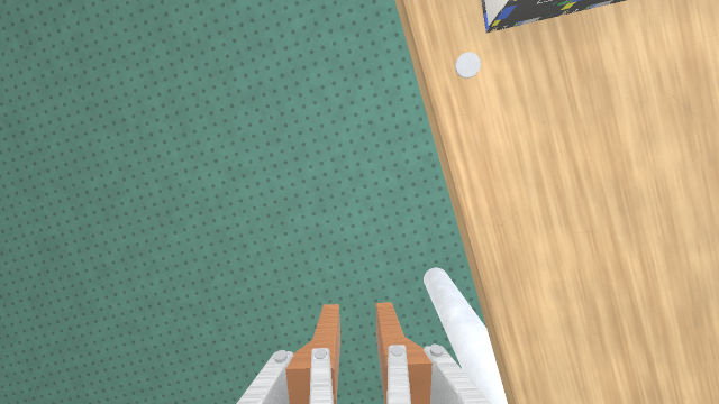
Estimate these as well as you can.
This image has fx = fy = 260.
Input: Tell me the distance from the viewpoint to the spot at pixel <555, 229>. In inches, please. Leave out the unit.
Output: 8.1
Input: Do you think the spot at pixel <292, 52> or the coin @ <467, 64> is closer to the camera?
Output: coin @ <467, 64>
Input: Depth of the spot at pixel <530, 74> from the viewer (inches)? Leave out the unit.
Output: 7.8
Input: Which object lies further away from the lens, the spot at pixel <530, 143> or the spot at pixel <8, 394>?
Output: spot at pixel <8, 394>
